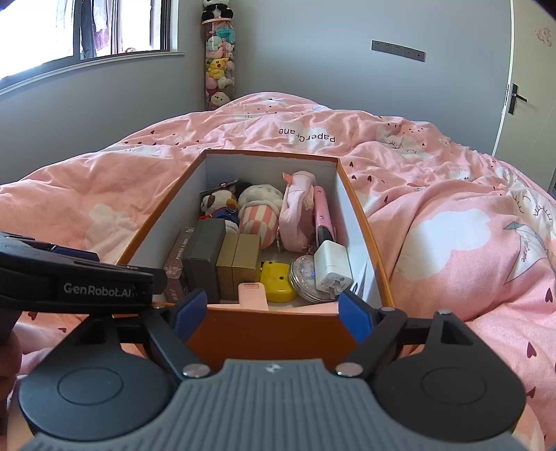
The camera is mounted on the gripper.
Query: Between the point at (471,173) and the point at (346,74), which is at greater depth?
Result: the point at (346,74)
Query: Between the point at (384,175) and the point at (93,144), which is at greater depth?
Result: the point at (93,144)
Query: Between the point at (305,187) and the point at (92,113), which is at greater depth?
Result: the point at (92,113)
Query: Say whether the point at (266,17) is located less than 3.2 meters from the camera that shot this. (yes/no)
Result: yes
Query: how far away is the point at (471,173) from the point at (93,144)
Result: approximately 1.885 meters
Query: For the log: distance between the point at (305,187) and the point at (346,74)?
Result: approximately 1.924 meters
